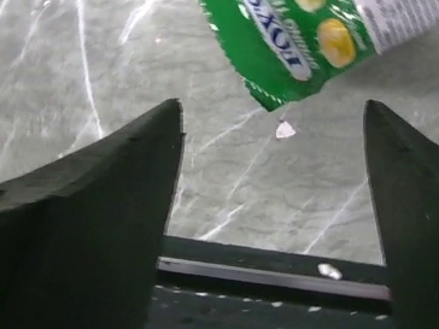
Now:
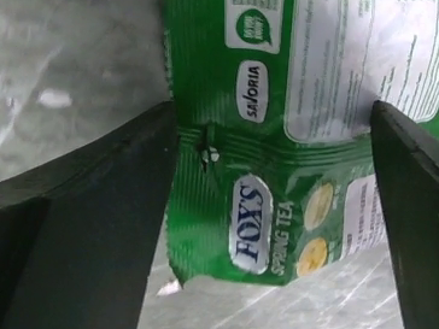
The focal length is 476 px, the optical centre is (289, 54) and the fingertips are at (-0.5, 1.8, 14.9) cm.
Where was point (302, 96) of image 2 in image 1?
out of view
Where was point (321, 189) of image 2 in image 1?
out of view
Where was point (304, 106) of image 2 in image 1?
out of view
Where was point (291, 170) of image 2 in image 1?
out of view
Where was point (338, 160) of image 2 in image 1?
out of view
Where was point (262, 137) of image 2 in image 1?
out of view
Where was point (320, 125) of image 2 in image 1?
out of view
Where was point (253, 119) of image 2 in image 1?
out of view
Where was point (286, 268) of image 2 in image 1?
[316, 59]
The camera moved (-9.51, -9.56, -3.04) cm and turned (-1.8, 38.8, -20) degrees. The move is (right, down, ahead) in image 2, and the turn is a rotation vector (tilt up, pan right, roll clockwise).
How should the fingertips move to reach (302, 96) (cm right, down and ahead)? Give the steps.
In image 1: out of view, so can't triangulate
Estimated depth ≈ 13.8 cm
Right of the camera = (x - centre x) * depth / focal length = (302 - 289) * 13.8 / 476 = 0.4 cm
Down from the camera = (y - centre y) * depth / focal length = (96 - 54) * 13.8 / 476 = 1.2 cm
Offset = (right, down, depth) - fingertips = (0.4, 1.2, 13.8) - (-0.5, 1.8, 14.9) = (0.9, -0.6, -1.1) cm
Would the fingertips close on that exact spot? maybe
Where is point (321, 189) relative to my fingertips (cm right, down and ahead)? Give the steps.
In image 1: out of view, so can't triangulate
Estimated depth ≈ 15.7 cm
Right of the camera = (x - centre x) * depth / focal length = (321 - 289) * 15.7 / 476 = 1.1 cm
Down from the camera = (y - centre y) * depth / focal length = (189 - 54) * 15.7 / 476 = 4.5 cm
Offset = (right, down, depth) - fingertips = (1.1, 4.5, 15.7) - (-0.5, 1.8, 14.9) = (1.6, 2.7, 0.8) cm
Would the fingertips close on that exact spot? no
